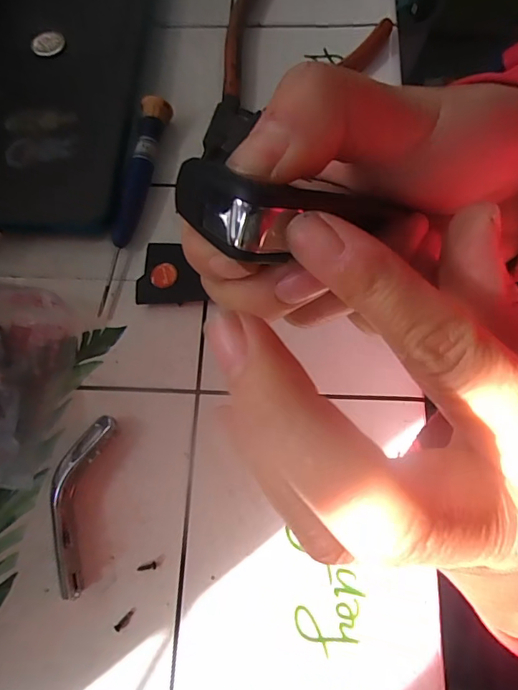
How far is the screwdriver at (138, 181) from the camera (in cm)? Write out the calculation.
Edge pixels: (160, 96), (122, 249)
Physical size parallel to the image plane ≈ 8.2 cm
Apparent size = sqrt((160 - 122)^2 + (249 - 96)^2) = 158 px
Focal length ≈ 440 px
Distance from the camera = focal length * physical size / apparent size = 440 * 8.2 / 158 = 22.8 cm
